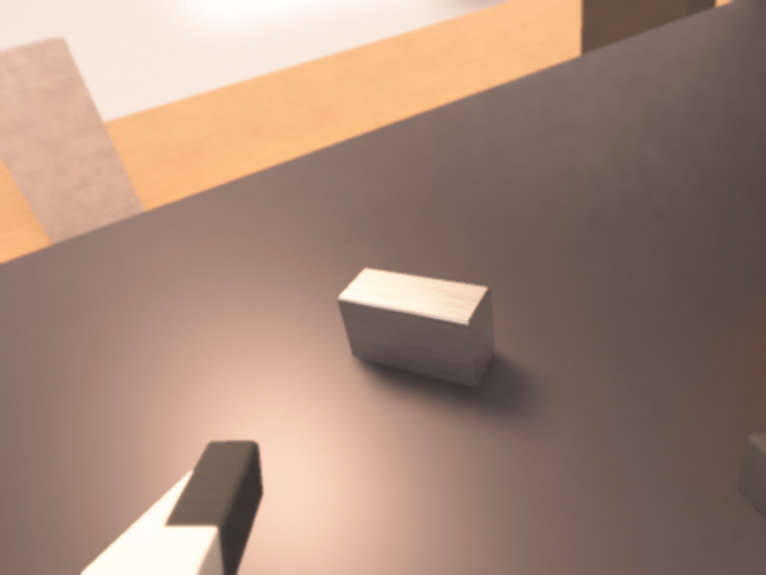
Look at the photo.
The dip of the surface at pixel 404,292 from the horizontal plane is 0 deg.
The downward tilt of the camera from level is 34 deg.
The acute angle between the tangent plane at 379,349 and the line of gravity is 0 deg.
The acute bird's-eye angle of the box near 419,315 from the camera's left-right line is 29 deg.
